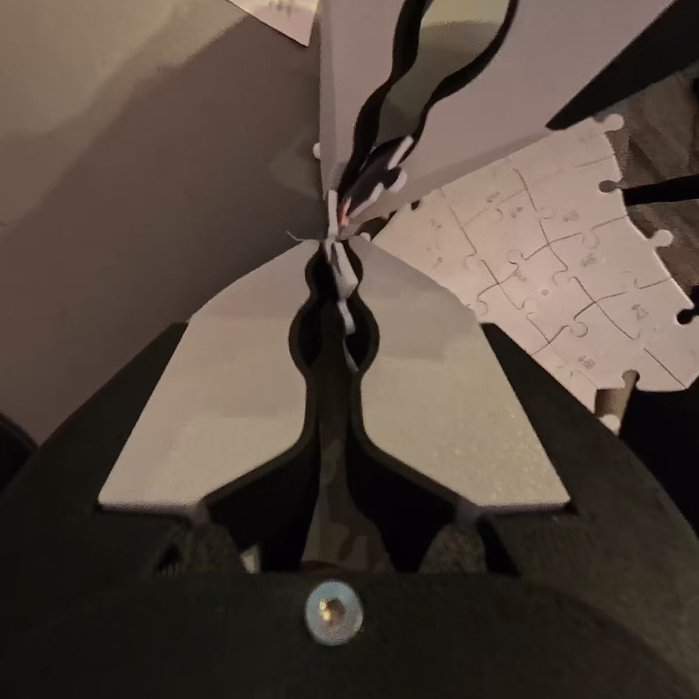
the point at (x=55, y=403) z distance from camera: 0.118 m
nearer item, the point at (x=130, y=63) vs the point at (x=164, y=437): The point at (x=164, y=437)
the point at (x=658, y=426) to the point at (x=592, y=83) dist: 0.256 m
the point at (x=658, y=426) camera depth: 0.288 m
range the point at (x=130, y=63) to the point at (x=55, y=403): 0.093 m
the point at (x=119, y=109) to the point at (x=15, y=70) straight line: 0.024 m
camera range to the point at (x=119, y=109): 0.120 m
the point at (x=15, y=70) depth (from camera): 0.106 m
